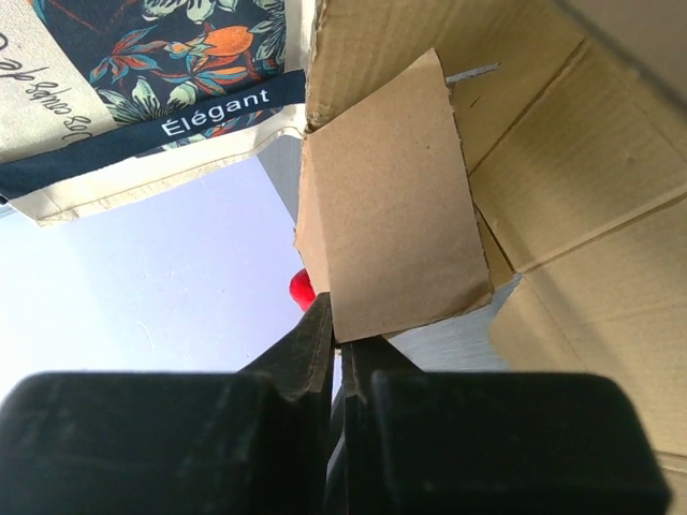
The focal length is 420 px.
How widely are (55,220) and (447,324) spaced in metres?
0.354

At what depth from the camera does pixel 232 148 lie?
1.293 feet

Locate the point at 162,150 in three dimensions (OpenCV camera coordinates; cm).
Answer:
(-15.4, -8.9, 35.2)

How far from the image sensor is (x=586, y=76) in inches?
5.58

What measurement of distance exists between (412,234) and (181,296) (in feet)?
2.188

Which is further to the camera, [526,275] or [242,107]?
[242,107]

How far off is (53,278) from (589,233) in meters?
0.768

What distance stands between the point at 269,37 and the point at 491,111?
0.189m

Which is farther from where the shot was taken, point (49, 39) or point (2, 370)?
point (2, 370)

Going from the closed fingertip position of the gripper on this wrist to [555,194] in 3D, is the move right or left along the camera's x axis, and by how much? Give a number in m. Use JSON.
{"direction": "right", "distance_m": 0.092}

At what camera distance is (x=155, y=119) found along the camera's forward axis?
304 mm

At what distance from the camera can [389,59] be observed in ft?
0.330

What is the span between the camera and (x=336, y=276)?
0.107 meters

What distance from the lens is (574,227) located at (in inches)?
6.99

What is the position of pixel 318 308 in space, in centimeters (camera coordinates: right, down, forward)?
(-0.8, 1.6, 13.0)

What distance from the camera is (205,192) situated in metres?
0.747

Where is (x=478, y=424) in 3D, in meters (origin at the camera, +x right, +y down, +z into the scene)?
(0.010, 0.013, 0.032)

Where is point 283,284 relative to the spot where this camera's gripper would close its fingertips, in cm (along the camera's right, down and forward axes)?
(-10.2, 3.0, 57.3)

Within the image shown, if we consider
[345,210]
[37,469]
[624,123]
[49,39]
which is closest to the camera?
[37,469]

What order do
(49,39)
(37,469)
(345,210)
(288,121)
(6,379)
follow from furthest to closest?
(6,379), (288,121), (49,39), (345,210), (37,469)

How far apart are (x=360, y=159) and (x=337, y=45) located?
2.7cm

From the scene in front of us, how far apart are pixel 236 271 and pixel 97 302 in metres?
0.226

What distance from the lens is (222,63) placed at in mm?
291

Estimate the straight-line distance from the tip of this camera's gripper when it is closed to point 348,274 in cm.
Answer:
4.6

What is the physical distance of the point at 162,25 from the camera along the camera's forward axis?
240mm

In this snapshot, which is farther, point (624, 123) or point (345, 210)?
point (624, 123)

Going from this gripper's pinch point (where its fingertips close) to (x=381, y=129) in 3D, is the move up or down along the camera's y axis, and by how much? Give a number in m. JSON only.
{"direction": "up", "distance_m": 0.050}
